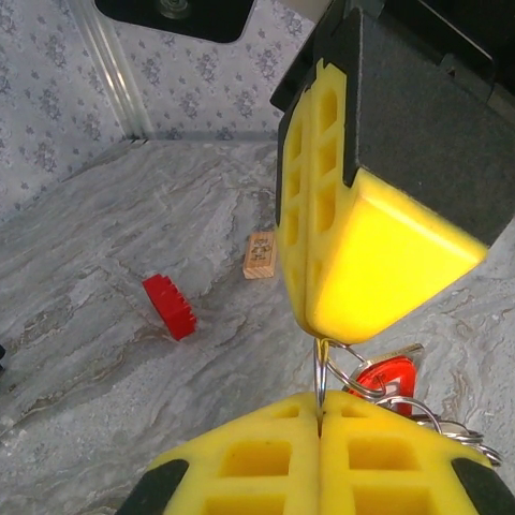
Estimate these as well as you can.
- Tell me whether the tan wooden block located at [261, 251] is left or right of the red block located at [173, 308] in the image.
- Right.
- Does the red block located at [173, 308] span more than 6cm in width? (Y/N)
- N.
